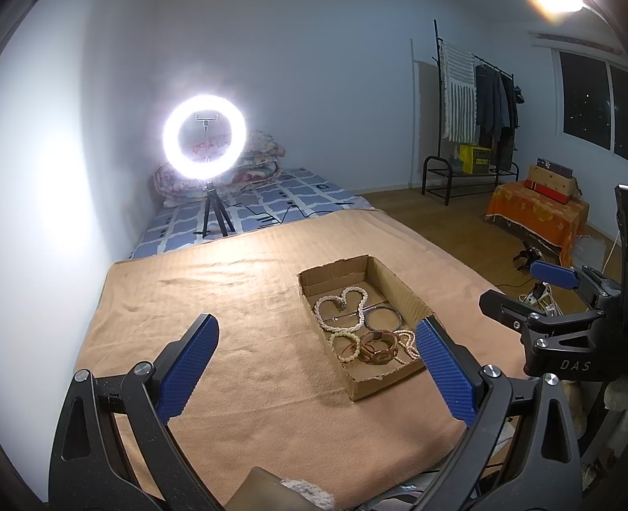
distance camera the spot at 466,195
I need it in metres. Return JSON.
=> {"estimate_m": 2.061}
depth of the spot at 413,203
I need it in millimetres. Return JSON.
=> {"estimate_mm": 1930}
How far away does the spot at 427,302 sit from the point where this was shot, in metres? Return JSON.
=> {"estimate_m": 0.469}
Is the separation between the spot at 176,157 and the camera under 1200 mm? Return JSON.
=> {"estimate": true}
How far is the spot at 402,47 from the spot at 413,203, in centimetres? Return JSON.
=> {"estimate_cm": 151.9}
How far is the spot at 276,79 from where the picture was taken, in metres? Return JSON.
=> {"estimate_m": 1.439}
